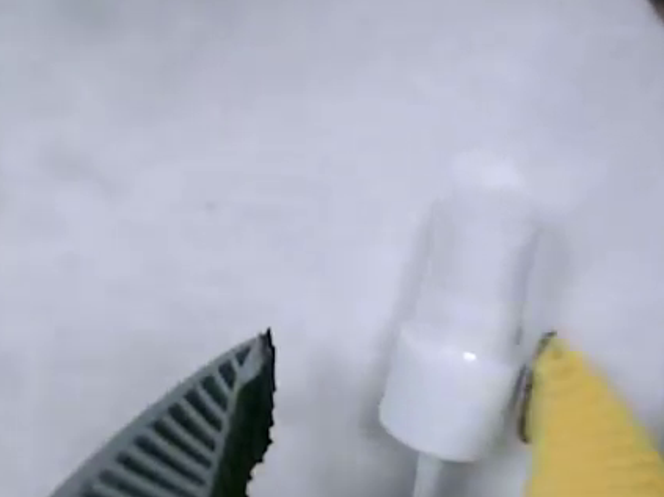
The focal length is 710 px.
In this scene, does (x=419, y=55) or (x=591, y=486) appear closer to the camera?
(x=591, y=486)

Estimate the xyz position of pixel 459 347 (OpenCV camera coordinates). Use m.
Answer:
(0.023, 0.018, 0.126)

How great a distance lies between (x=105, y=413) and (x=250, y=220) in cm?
5.0

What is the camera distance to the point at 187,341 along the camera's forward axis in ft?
0.46

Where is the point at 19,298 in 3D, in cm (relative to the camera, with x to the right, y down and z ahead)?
(-6.2, 1.0, 14.0)

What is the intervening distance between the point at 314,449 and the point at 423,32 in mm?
82

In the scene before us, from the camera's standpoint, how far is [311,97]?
128 mm

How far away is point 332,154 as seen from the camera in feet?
0.42

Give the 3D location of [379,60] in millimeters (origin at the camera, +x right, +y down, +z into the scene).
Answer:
(8, -33, 125)

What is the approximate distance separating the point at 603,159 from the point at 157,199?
0.08m

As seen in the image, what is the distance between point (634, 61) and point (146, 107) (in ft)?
0.28

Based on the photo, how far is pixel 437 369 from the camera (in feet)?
0.41

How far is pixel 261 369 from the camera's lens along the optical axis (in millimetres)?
118

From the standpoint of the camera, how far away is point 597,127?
4.93 inches

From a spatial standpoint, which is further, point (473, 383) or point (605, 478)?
point (473, 383)

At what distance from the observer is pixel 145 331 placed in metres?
0.14

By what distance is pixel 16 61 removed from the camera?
131 millimetres

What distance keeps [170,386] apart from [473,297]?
0.205 ft

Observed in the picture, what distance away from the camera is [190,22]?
0.13m

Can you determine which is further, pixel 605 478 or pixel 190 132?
pixel 190 132
